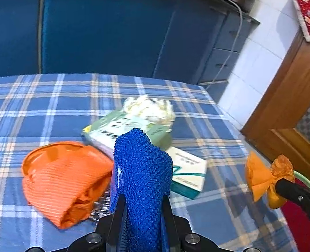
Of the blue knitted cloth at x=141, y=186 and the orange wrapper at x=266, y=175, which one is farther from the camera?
The orange wrapper.
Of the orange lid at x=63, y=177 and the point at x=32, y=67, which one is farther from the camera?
The point at x=32, y=67.
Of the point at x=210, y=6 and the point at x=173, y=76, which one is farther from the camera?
The point at x=173, y=76.
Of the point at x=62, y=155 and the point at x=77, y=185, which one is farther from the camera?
The point at x=62, y=155.
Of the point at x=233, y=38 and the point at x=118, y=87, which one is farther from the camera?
The point at x=233, y=38.
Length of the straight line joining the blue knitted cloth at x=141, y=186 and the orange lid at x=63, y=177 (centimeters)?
9.4 cm.
